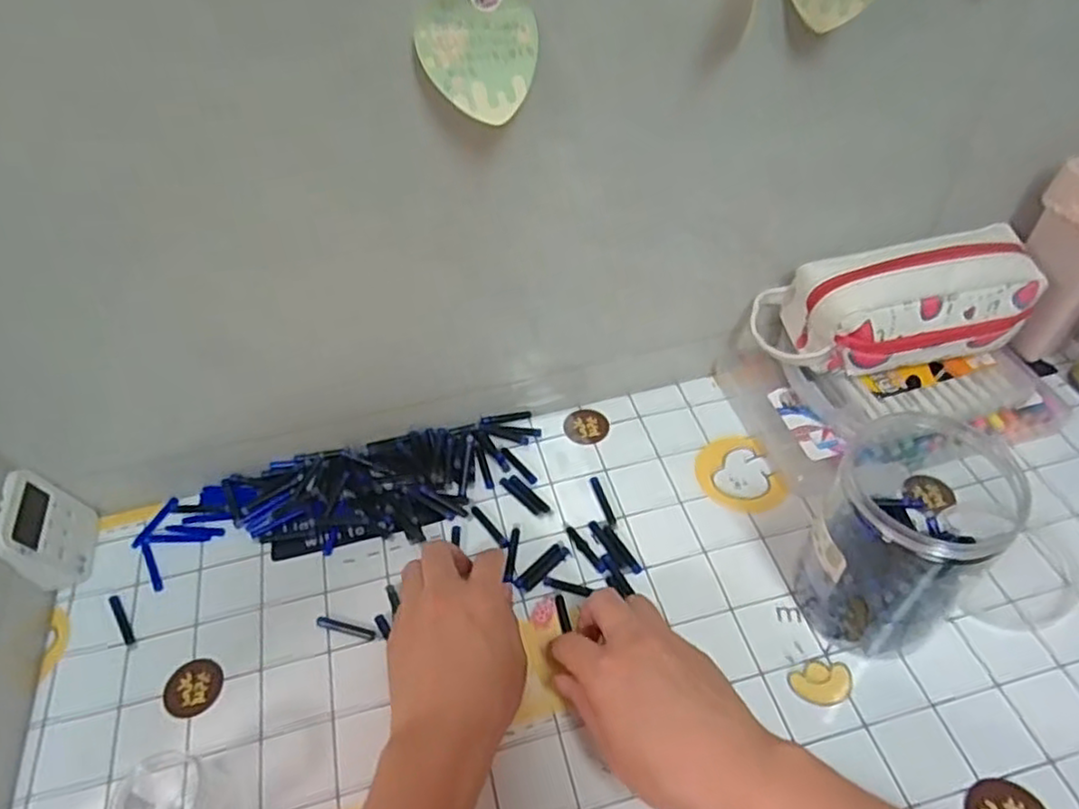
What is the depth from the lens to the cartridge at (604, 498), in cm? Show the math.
Opposite edges: (592, 476), (613, 526)
True span across the view: about 4.5 cm
Span in pixels = sqrt((613 - 592)^2 + (526 - 476)^2) = 54 px
Focal length: about 700 px
Depth = focal length * true span / span in pixels = 700 * 4.5 / 54 = 58.3 cm
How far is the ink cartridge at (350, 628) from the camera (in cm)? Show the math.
Opposite edges: (316, 620), (377, 637)
True span across the view: about 4.6 cm
Span in pixels = sqrt((377 - 316)^2 + (637 - 620)^2) = 63 px
Depth = focal length * true span / span in pixels = 700 * 4.6 / 63 = 51.1 cm
